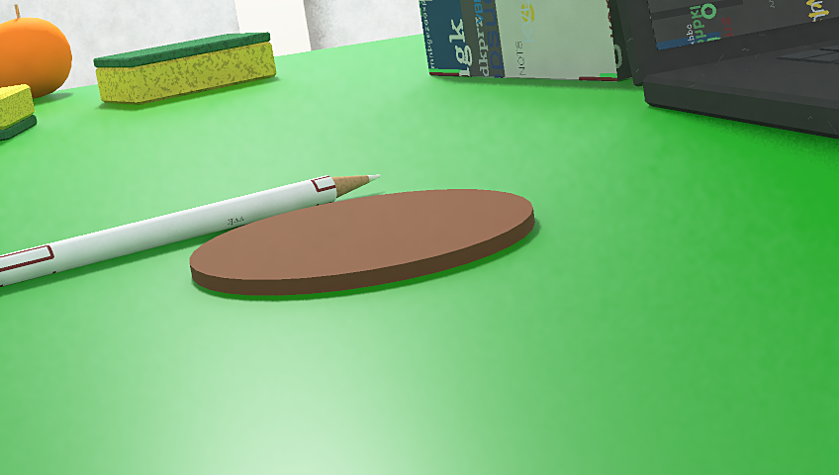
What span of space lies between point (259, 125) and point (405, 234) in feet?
1.030

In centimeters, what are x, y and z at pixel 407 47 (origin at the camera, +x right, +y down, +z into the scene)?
(-0.9, -13.5, 96.5)

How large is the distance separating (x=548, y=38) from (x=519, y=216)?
0.312 m

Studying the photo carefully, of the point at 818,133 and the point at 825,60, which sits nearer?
the point at 818,133

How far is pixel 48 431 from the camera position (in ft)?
0.832

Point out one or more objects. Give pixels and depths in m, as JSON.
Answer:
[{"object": "sponge", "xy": [184, 67], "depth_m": 0.853}]

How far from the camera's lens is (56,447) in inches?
9.62

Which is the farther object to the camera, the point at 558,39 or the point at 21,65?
the point at 21,65

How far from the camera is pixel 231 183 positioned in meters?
0.500

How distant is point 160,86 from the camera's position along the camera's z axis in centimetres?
84.6

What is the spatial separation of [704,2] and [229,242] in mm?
249

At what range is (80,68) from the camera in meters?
4.537

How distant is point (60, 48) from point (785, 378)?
85.0 cm

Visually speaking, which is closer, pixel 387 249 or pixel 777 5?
pixel 387 249

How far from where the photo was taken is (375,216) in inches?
15.06

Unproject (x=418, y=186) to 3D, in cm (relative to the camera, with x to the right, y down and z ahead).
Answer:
(0.0, -1.6, 43.9)

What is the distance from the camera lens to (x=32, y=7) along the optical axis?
451.1cm

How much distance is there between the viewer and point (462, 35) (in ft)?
2.352
